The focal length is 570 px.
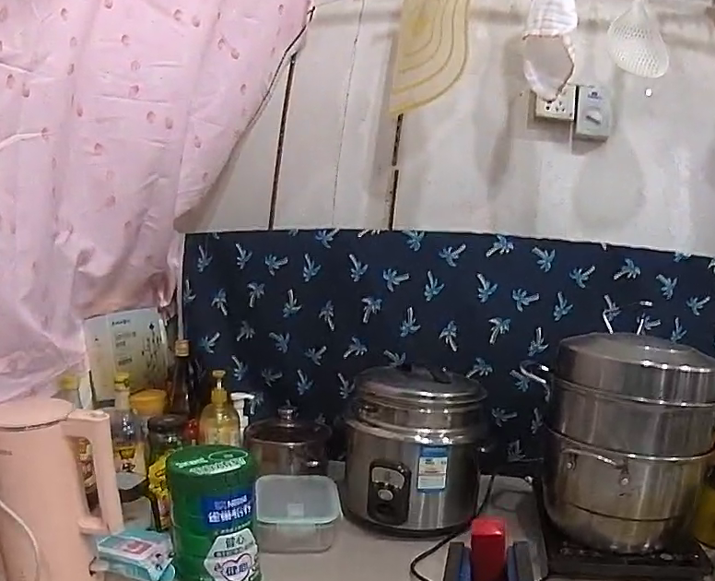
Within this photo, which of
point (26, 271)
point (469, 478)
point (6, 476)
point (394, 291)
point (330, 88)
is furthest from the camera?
point (330, 88)

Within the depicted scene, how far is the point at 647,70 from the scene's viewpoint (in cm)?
96.8

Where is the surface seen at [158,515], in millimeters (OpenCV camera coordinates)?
(-340, 342, 839)

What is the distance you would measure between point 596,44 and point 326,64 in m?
0.632

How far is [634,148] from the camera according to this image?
1163mm

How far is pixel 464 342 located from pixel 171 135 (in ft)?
2.395

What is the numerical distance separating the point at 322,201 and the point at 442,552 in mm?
815

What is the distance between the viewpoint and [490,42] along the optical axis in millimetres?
1229

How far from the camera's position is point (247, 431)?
113.3cm

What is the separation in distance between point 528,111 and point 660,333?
57.7cm

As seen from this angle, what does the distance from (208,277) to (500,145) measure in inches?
28.06

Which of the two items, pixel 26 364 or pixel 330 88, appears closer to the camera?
pixel 26 364

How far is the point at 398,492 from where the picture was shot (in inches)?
34.16

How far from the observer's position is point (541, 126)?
1.207 metres

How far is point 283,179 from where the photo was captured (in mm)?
1332

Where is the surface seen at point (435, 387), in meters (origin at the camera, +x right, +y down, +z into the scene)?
(0.127, 0.159, 0.915)

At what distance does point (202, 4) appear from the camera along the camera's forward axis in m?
1.026

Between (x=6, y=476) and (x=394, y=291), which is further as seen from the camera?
(x=394, y=291)

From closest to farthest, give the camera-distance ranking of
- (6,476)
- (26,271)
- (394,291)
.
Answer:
1. (6,476)
2. (26,271)
3. (394,291)

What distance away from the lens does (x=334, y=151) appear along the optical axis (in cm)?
130.6

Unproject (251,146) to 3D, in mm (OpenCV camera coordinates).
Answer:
(-267, -354, 1344)

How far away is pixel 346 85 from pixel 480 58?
313mm

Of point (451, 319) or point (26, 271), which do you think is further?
point (451, 319)
